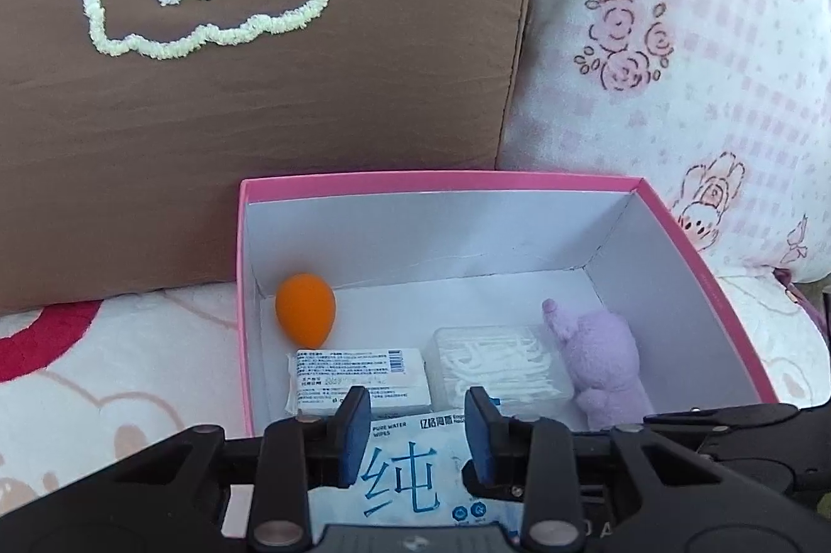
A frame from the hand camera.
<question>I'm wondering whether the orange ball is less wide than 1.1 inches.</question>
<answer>no</answer>
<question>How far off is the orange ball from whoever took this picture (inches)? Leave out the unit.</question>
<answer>11.5</answer>
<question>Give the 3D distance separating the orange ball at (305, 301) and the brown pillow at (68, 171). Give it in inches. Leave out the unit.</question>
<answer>6.8</answer>
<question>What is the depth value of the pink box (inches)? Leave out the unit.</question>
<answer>12.9</answer>
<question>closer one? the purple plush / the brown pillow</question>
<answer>brown pillow</answer>
